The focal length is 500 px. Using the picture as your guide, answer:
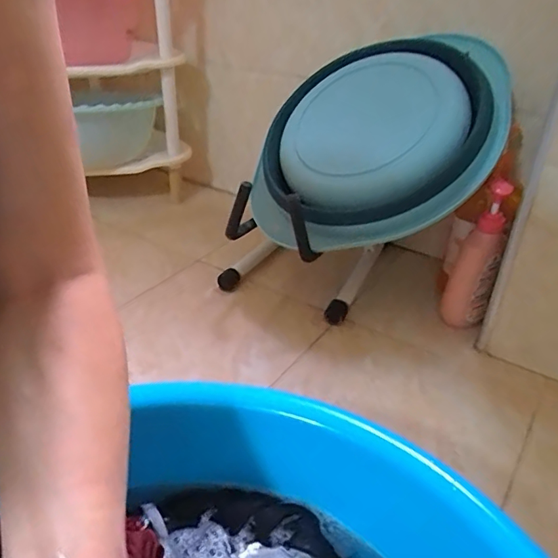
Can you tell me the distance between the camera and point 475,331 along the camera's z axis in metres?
0.753

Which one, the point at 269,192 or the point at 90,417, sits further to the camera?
the point at 269,192

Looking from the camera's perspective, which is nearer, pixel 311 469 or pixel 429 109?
pixel 311 469

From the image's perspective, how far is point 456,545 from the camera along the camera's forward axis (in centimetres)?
33.1

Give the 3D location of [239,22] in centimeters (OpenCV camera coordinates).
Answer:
(-7.8, -50.9, 99.9)

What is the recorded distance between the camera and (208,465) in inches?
16.56

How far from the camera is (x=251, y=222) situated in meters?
0.783

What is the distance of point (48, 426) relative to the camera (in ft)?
0.851

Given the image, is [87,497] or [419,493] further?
[419,493]

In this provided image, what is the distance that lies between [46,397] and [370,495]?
243 millimetres

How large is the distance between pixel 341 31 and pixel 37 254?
0.769m

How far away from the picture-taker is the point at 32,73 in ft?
0.746

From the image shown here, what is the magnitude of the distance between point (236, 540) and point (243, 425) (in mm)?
86

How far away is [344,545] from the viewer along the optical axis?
0.395 m

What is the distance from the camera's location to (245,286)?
87.9 cm

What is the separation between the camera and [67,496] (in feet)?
0.817

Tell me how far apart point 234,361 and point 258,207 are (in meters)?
0.239

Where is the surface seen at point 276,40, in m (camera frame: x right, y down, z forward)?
(-0.005, -0.458, 0.966)

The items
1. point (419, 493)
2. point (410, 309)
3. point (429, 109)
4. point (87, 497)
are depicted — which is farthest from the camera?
point (410, 309)

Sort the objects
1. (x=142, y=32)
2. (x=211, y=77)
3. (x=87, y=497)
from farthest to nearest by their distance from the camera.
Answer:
(x=211, y=77)
(x=142, y=32)
(x=87, y=497)

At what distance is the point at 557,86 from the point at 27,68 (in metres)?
0.571

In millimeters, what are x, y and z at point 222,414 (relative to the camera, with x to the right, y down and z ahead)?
(-47, 113, 419)

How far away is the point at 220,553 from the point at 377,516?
12.1 cm
